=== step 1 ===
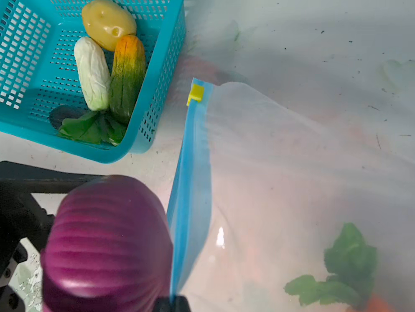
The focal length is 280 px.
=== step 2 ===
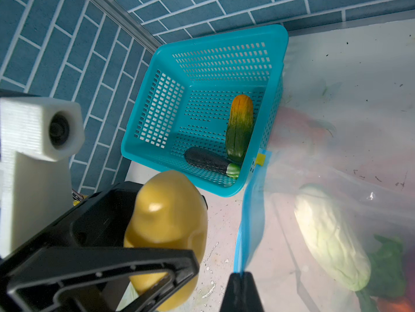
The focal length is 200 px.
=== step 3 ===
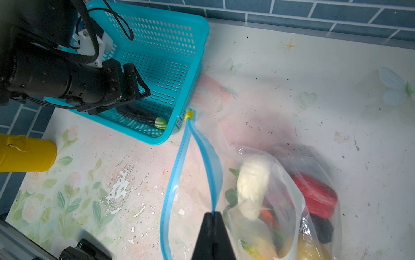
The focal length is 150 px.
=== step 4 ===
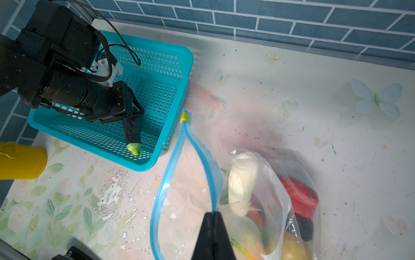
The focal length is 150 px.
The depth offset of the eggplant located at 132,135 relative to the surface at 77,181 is -0.087 meters.
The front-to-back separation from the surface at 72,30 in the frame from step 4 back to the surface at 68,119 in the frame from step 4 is 0.203 meters.
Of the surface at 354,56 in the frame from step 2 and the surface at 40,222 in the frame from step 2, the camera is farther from the surface at 354,56 in the frame from step 2.
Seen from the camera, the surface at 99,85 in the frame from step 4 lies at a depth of 0.260 meters.
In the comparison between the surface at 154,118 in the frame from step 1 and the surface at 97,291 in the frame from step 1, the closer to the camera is the surface at 97,291 in the frame from step 1.
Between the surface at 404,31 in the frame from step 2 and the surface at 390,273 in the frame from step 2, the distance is 0.346 meters.
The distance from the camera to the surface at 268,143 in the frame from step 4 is 0.359 meters.
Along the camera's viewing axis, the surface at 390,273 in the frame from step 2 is 0.212 meters out.
